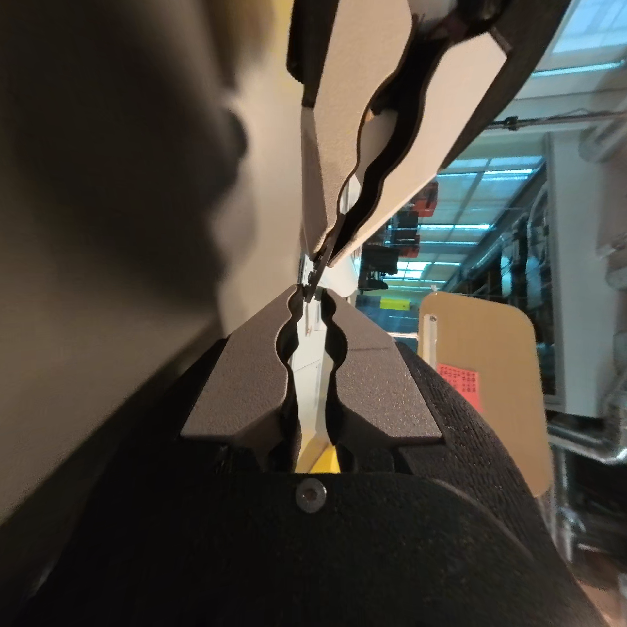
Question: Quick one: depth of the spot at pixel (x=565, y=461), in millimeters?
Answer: It's roughly 2657 millimeters from the lens.

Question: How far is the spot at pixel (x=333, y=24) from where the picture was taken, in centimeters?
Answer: It's about 8.1 centimeters away.

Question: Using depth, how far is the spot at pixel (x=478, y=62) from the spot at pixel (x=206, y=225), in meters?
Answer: Roughly 0.115 meters in a straight line.

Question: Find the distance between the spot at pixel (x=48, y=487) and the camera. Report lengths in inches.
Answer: I'd say 2.4 inches.

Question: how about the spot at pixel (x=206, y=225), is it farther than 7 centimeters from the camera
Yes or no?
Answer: yes

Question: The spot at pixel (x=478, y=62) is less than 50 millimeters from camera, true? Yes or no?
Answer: no

